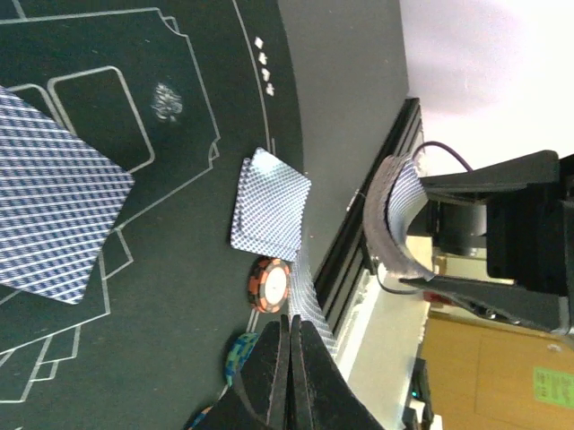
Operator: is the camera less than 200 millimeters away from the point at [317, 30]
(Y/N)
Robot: N
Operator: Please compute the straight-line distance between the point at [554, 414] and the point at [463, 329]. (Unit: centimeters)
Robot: 84.9 centimeters
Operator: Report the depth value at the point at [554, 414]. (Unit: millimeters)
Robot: 2451 millimeters
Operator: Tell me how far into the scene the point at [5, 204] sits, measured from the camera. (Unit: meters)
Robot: 0.124 meters
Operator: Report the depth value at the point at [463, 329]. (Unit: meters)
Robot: 3.156 meters
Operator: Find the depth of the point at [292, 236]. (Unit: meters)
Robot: 0.290 meters
